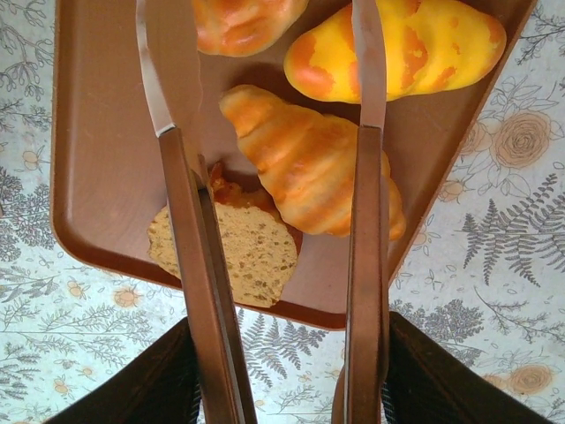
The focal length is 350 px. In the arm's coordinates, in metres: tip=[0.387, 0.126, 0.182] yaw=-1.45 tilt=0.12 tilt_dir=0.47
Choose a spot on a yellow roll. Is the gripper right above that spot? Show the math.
Yellow roll: pixel (397, 49)
Where the gripper would land: (296, 196)
Offset right in the image ≈ 0.054 m
Offset up in the image ≈ 0.082 m
Image right, in the arm's axes = (cos(yaw), sin(yaw)) = (cos(-1.45), sin(-1.45)) = (0.121, -0.993)
Image up, in the arm's axes = (-sin(yaw), cos(yaw)) = (0.993, 0.121)
Move = offset right × image right + offset up × image up = 0.054 × (0.121, -0.993) + 0.082 × (0.993, 0.121) = (0.088, -0.044) m
New position = tip + move = (0.387, 0.126) + (0.088, -0.044) = (0.475, 0.082) m
Distance to move = √(0.088² + (-0.044)²) = 0.098 m
Lined up (within 0.02 m)? 0.098 ≥ 0.02, so no
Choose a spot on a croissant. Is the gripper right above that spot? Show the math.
Croissant: pixel (309, 168)
Where the gripper would land: (296, 196)
Offset right in the image ≈ 0.007 m
Offset up in the image ≈ 0.018 m
Image right, in the arm's axes = (cos(yaw), sin(yaw)) = (cos(-1.45), sin(-1.45)) = (0.121, -0.993)
Image up, in the arm's axes = (-sin(yaw), cos(yaw)) = (0.993, 0.121)
Move = offset right × image right + offset up × image up = 0.007 × (0.121, -0.993) + 0.018 × (0.993, 0.121) = (0.019, -0.005) m
New position = tip + move = (0.387, 0.126) + (0.019, -0.005) = (0.406, 0.121) m
Distance to move = √(0.019² + (-0.005)²) = 0.01965 m
Lined up (within 0.02 m)? 0.01965 < 0.02, so yes
